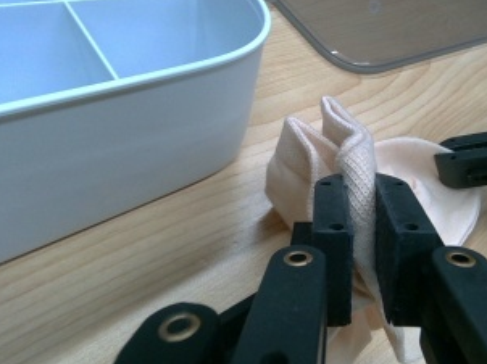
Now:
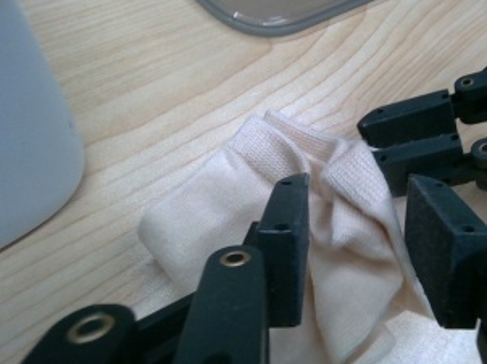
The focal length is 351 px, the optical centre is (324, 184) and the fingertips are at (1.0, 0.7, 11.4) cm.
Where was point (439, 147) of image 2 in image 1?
out of view
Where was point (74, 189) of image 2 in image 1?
[235, 154]
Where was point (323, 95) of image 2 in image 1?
[397, 120]
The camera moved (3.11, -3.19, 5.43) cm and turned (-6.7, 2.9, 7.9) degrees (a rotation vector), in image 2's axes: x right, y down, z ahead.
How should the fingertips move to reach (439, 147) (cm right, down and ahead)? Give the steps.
Same point in image 1: out of view, so can't triangulate
Estimated depth ≈ 12.7 cm
Right of the camera = (x - centre x) · depth / focal length = (439 - 324) · 12.7 / 351 = 4.2 cm
Down from the camera = (y - centre y) · depth / focal length = (147 - 184) · 12.7 / 351 = -1.3 cm
Offset = (right, down, depth) - fingertips = (4.2, -1.3, 12.7) - (1.0, 0.7, 11.4) = (3.2, -2.0, 1.3) cm
Would the fingertips close on that exact spot? no
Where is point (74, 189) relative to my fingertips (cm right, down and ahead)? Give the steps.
Same point in image 1: (235, 154)
Lens distortion: small
Corrected for the turn = (235, 154) rotated by (6.7, -2.9, -7.9) degrees = (208, 126)
Disparity in x = 208 - 74 = 134 px
Pixels from centre = 208 - 324 = -116 px
Depth = (focal length · move right - pixels from centre · move ahead) / disparity = (351 · 3.11 - (-116) · 5.43) / 134 = (1091.61 - (-629.88)) / 134 = 1721.49 / 134 = 12.8 cm
Right of the camera = (x - centre x) · depth / focal length = (74 - 324) · 12.8 / 351 = -9.1 cm
Down from the camera = (y - centre y) · depth / focal length = (189 - 184) · 12.8 / 351 = 0.2 cm
Offset = (right, down, depth) - fingertips = (-9.1, 0.2, 12.8) - (1.0, 0.7, 11.4) = (-10.1, -0.5, 1.4) cm
Would the fingertips close on that exact spot? no
